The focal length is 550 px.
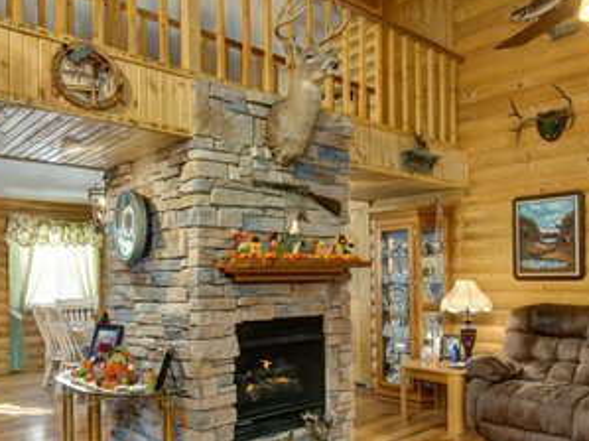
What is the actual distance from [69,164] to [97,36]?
4.26 ft

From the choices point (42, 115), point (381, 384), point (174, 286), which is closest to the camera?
point (42, 115)

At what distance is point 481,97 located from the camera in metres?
5.38

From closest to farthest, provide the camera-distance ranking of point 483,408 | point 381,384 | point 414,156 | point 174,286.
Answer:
point 174,286 → point 483,408 → point 414,156 → point 381,384

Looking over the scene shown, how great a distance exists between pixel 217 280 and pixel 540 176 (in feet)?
10.3

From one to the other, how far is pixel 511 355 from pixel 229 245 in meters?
2.69

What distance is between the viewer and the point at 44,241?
7844mm

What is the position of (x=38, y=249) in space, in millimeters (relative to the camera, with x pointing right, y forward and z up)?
(-3662, 7818, -419)

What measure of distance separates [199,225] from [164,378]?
35.7 inches

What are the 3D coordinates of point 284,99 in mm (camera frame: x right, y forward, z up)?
(-66, 3564, 756)

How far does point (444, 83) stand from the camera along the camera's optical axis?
5.42m

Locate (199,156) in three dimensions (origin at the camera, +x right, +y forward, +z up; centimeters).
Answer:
(-55, 326, 37)

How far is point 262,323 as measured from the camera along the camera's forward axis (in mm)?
3511

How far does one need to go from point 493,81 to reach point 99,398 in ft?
14.3

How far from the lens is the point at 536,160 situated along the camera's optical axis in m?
4.93

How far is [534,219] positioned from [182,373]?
132 inches

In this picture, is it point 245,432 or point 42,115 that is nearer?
point 42,115

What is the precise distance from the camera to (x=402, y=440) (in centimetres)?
421

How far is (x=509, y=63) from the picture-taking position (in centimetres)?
518

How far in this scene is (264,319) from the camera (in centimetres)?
349

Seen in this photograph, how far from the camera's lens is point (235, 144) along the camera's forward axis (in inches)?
135

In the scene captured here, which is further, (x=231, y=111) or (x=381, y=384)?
(x=381, y=384)
